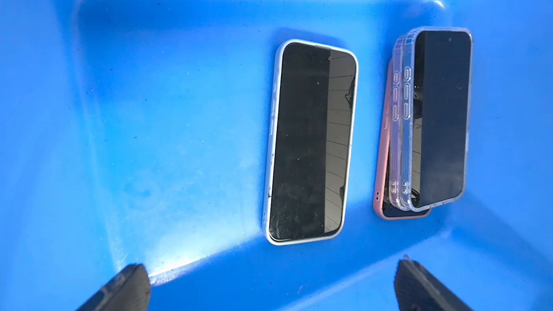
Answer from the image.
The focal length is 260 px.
What's the image-vertical offset of the phone at (315, 84) from the gripper's line in the wrist camera?
up 1.7 centimeters
How far does the TCP still need to travel forward to reach the level of the phone at (315, 84)?
A) 9.3 centimeters
B) 14.3 centimeters
B
The gripper needs to line up with the phone at (315, 84); what side-to-side move does that take?
A) left 4.4 centimeters
B) right 4.4 centimeters
B
